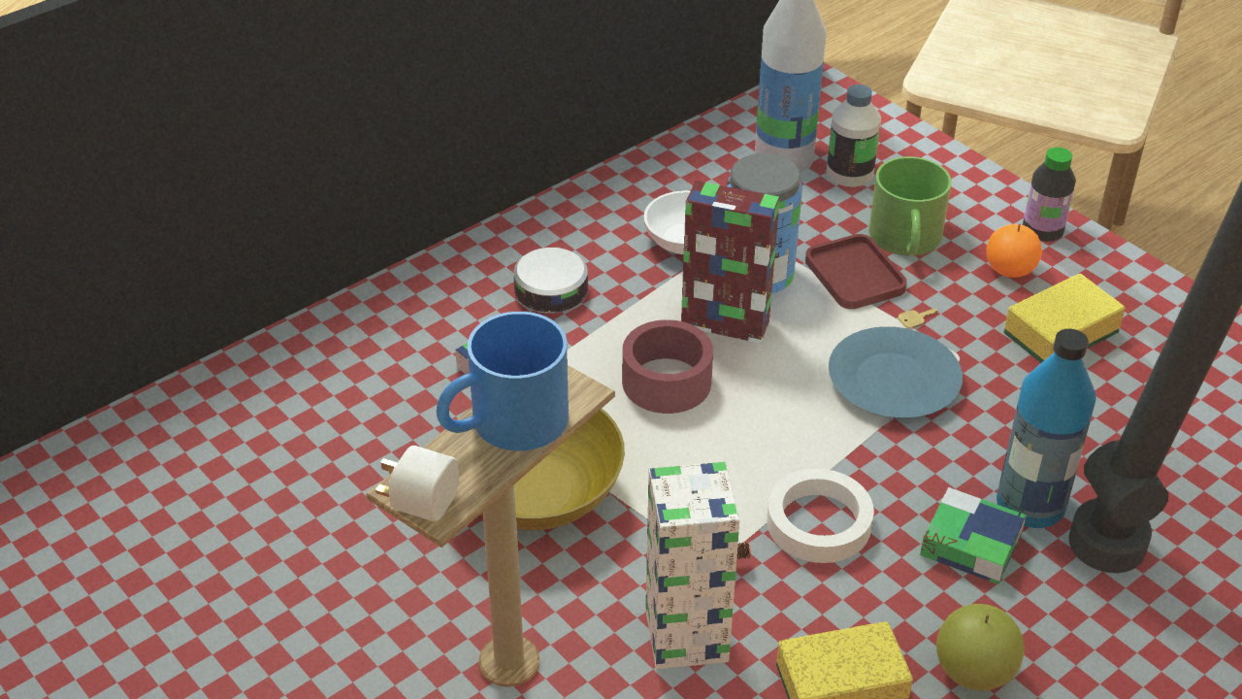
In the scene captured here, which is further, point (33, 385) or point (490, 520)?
point (33, 385)

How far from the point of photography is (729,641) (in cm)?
152.7

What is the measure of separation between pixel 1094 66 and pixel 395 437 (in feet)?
6.035

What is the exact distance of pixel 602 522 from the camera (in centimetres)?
167.5

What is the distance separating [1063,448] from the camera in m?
1.596

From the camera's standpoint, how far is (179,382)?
1.823m

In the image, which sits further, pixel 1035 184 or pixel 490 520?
pixel 1035 184

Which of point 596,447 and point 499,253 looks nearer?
point 596,447

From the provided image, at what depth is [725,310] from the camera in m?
1.856

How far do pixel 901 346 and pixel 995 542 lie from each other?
309mm

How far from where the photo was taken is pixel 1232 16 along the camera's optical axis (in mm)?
4101

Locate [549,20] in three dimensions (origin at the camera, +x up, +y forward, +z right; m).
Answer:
(0.397, 2.016, -0.086)

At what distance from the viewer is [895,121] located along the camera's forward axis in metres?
2.196

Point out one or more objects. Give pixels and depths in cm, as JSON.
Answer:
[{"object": "mug", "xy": [513, 399], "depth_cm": 130.1}]

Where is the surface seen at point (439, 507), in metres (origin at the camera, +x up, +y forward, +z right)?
(-0.120, 1.275, -0.139)

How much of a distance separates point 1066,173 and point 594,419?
0.662 m

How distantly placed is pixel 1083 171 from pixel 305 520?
2.419 meters

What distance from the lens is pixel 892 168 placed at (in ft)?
6.571
